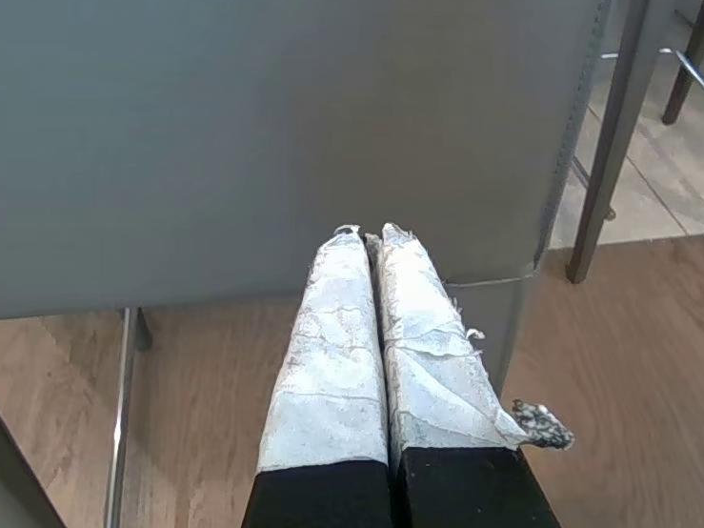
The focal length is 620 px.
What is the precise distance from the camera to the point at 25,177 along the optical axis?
0.22 meters

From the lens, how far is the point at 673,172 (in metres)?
1.25

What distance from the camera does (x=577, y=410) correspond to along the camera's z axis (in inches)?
34.62

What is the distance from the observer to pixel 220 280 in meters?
0.27

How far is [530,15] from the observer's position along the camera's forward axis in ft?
0.66

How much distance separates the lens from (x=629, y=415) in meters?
0.87

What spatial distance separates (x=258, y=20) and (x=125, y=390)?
0.64 meters

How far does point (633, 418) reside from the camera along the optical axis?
868 mm

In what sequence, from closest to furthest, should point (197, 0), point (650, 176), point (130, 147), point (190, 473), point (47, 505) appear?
point (197, 0) < point (130, 147) < point (47, 505) < point (190, 473) < point (650, 176)

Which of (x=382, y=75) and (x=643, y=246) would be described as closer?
(x=382, y=75)

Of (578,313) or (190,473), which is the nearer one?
(190,473)

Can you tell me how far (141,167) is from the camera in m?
0.23

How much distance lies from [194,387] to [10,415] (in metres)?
0.28

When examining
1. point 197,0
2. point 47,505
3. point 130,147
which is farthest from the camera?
point 47,505

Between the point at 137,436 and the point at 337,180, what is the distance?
73.5 centimetres

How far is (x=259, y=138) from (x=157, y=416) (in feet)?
2.45

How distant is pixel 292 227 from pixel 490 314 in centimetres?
12.3

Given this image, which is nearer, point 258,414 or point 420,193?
point 420,193

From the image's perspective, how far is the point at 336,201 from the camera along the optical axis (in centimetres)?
24.7

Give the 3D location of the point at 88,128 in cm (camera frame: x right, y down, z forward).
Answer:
(-9.2, -4.7, 21.0)

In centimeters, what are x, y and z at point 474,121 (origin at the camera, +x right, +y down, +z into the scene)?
(4.4, -5.1, 22.8)

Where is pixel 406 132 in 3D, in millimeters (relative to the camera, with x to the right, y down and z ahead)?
(20, -48, 227)

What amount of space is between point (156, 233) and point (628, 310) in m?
0.93
